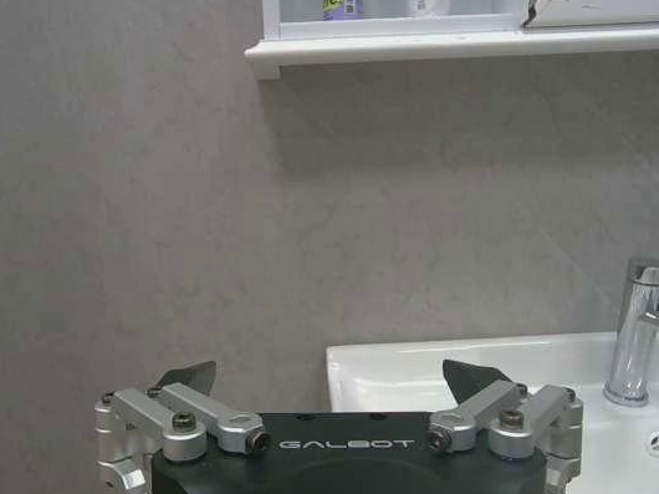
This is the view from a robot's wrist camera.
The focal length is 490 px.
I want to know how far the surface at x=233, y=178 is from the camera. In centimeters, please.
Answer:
65.1
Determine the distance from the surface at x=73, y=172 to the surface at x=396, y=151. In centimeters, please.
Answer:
43.0
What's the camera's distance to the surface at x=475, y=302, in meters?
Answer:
0.700
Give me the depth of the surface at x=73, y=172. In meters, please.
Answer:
0.637
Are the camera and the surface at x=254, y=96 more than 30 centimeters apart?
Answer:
Yep.
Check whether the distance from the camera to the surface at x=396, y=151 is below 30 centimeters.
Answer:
Nope.
